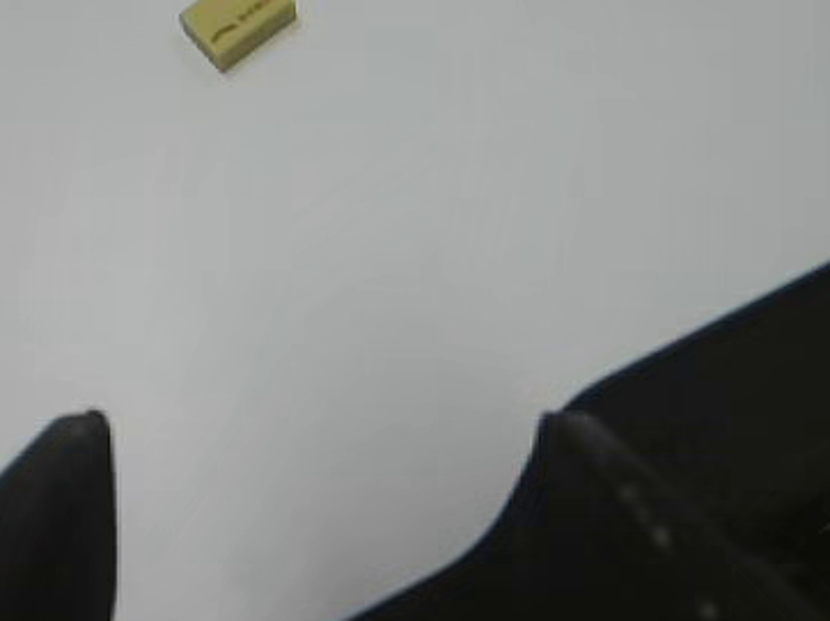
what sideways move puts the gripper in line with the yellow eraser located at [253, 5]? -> Around 1.7 centimetres left.
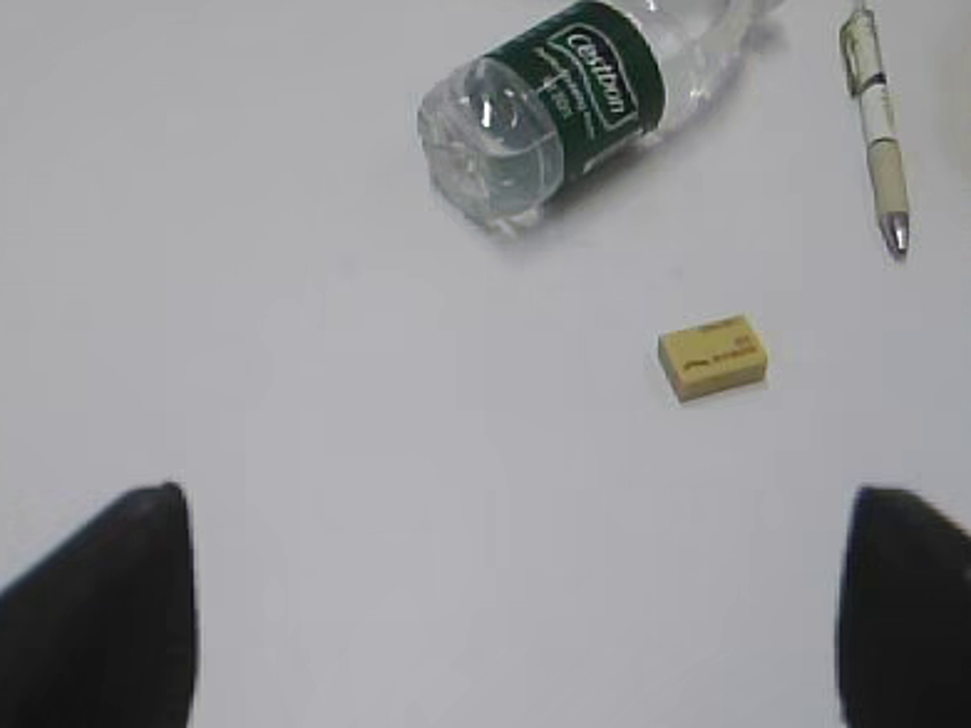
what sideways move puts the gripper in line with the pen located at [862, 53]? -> Around 15.4 centimetres right.
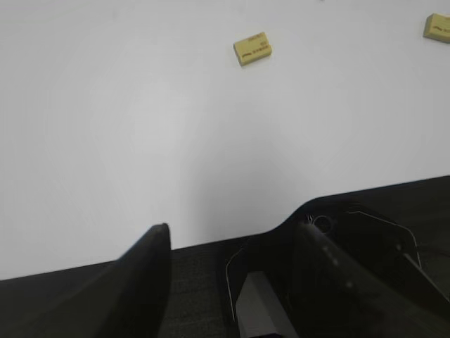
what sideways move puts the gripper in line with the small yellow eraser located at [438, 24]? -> Around 20.5 centimetres right.
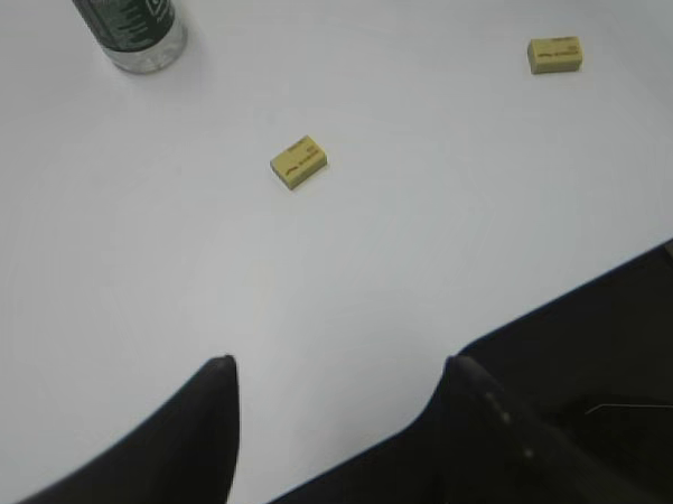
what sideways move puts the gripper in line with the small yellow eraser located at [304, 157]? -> Around 1.8 centimetres left.
